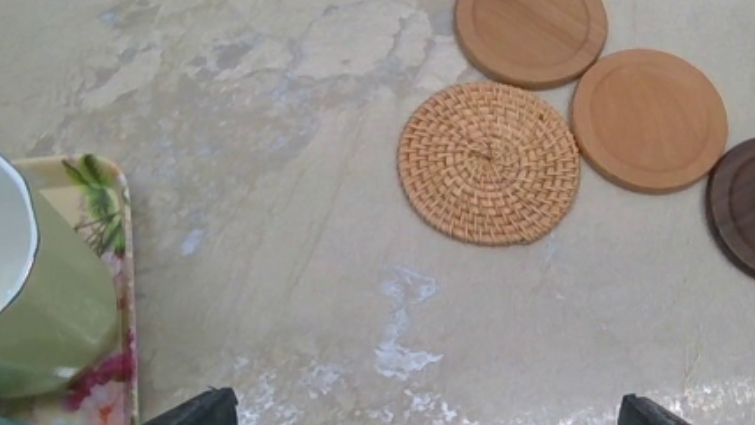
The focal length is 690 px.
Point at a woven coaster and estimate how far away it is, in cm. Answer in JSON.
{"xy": [485, 154], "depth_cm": 37.5}
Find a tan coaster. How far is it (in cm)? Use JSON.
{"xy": [530, 22], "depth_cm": 40.1}
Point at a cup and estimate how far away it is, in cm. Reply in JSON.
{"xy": [0, 295], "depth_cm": 23.9}
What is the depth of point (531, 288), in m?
0.360
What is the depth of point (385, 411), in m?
0.337
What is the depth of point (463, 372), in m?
0.345
